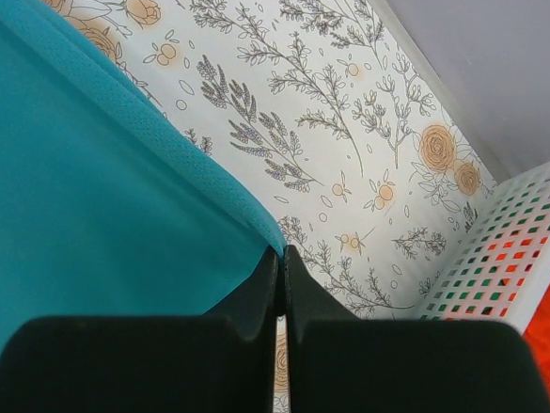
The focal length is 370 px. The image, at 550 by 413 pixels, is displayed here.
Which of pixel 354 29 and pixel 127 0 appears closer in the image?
pixel 127 0

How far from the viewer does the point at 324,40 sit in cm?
26.0

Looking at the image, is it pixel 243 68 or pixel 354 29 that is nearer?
pixel 243 68

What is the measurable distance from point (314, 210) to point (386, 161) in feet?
0.24

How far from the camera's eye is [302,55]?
252mm

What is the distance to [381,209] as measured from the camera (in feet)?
0.90

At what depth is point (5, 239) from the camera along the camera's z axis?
0.559ft

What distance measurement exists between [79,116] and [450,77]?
0.925ft

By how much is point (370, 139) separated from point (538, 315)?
16.2cm

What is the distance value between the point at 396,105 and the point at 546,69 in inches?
4.32

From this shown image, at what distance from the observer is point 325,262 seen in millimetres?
254

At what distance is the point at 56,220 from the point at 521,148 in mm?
353

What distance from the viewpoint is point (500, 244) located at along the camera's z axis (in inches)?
9.59

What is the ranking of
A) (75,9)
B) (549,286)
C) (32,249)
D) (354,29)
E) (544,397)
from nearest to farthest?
1. (544,397)
2. (32,249)
3. (75,9)
4. (549,286)
5. (354,29)

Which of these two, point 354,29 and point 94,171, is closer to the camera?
point 94,171

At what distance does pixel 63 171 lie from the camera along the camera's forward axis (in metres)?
0.17

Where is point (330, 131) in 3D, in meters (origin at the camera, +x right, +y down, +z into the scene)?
(0.039, -0.053, 0.259)

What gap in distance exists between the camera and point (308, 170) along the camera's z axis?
0.25 m

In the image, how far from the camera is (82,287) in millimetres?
176

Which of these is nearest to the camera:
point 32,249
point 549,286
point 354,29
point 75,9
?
point 32,249

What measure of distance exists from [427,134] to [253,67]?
151mm

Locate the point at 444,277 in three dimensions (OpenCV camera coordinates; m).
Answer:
(0.128, 0.054, 0.274)

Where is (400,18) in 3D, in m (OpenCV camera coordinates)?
(0.100, -0.151, 0.291)
